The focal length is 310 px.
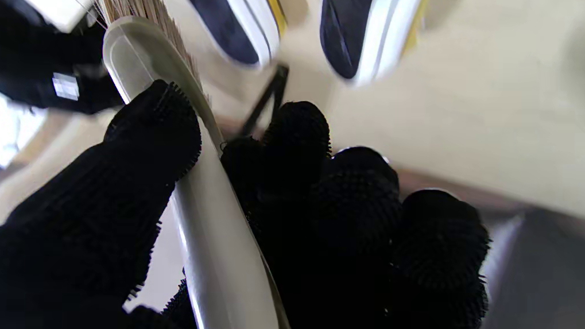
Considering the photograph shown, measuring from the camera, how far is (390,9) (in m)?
0.187

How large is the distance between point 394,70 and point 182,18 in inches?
12.04

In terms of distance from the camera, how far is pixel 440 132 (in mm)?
386

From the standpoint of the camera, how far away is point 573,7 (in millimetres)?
207

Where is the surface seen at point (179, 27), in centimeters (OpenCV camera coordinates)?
(-17.5, -21.2, 46.6)

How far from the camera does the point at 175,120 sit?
83 mm

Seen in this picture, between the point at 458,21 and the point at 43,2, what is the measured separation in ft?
2.480

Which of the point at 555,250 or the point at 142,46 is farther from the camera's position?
the point at 555,250

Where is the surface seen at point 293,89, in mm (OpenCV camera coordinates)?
(0, -110, 463)

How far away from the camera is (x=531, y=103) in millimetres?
287

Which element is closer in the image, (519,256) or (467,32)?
(467,32)

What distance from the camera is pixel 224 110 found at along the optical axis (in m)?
0.714

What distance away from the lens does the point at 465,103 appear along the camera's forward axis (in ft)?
1.061

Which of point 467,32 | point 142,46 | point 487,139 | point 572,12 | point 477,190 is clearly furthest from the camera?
point 477,190

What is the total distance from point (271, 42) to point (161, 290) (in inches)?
18.09

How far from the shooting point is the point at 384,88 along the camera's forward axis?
14.34 inches

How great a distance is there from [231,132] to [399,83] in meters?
0.429

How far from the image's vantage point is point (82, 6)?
52.0 cm

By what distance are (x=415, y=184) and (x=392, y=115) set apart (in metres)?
0.140

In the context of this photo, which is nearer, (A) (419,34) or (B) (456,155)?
(A) (419,34)

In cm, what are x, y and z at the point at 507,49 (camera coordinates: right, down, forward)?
(15.9, -8.6, 25.2)

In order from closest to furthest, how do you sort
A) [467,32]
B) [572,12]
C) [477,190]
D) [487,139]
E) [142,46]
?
1. [142,46]
2. [572,12]
3. [467,32]
4. [487,139]
5. [477,190]

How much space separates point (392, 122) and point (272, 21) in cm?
20.5
